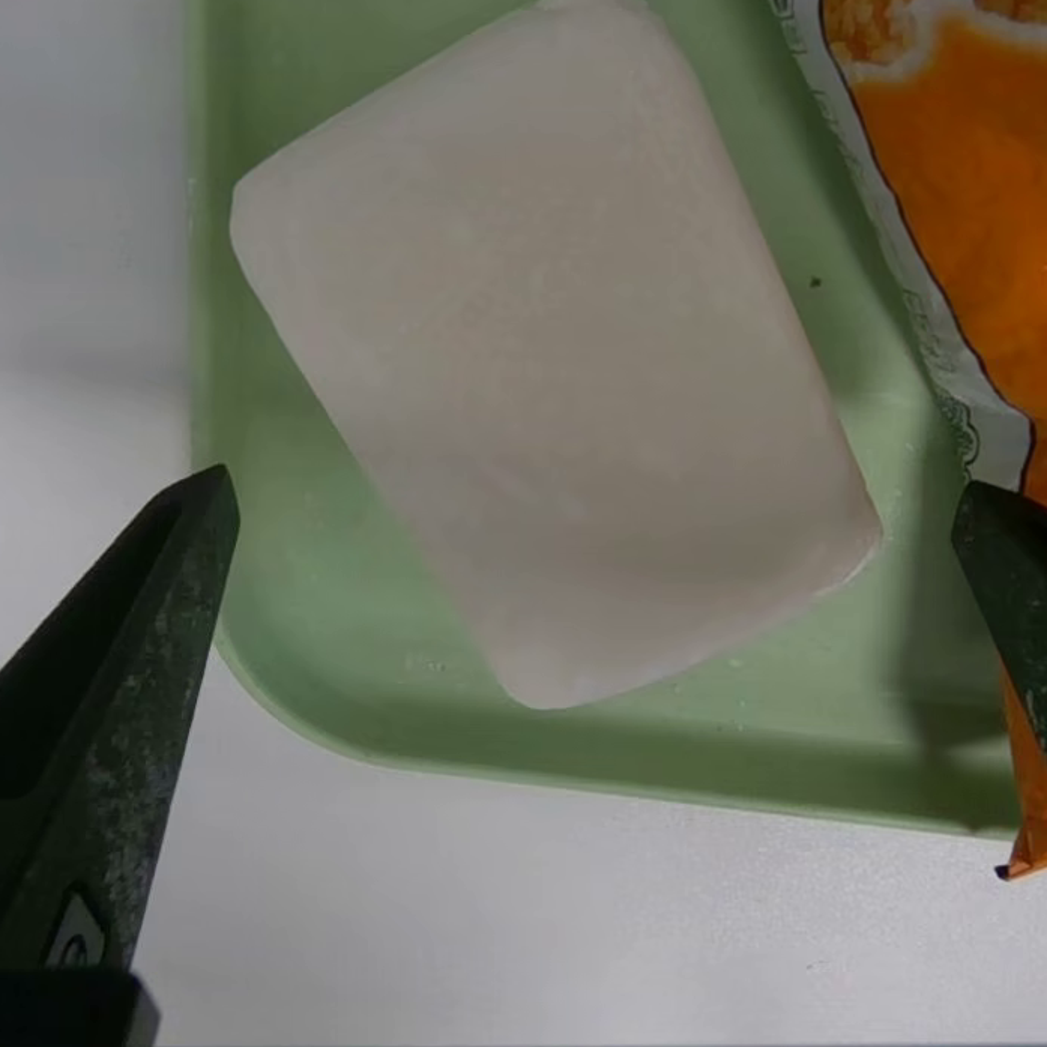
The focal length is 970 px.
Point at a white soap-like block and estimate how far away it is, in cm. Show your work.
Pixel: (549, 347)
Edges: (407, 71), (744, 639)
Size in pixels = sqrt((744 - 407)^2 + (639 - 71)^2) = 660 px
Real size: about 8.5 cm
Depth = focal length * real size / size in pixels = 970 * 8.5 / 660 = 12.5 cm
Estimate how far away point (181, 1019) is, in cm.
21.6
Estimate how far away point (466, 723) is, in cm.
17.7
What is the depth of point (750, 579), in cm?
13.2
